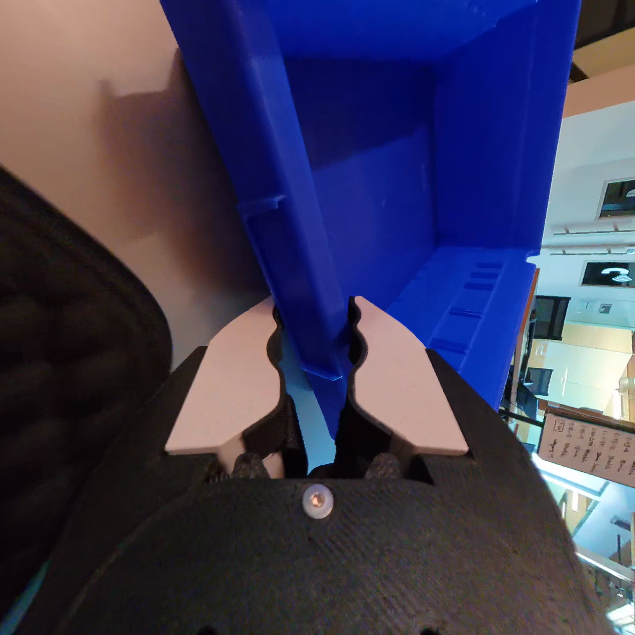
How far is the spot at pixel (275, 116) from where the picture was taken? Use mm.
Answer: 77 mm, roughly.
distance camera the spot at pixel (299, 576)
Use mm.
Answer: The spot at pixel (299, 576) sits about 41 mm away.
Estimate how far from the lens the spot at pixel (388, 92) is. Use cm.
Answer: Around 19.4 cm.
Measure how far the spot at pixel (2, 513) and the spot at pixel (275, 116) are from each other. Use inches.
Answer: I get 5.0 in.
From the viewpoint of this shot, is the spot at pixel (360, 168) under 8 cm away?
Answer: no
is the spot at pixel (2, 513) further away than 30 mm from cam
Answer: yes
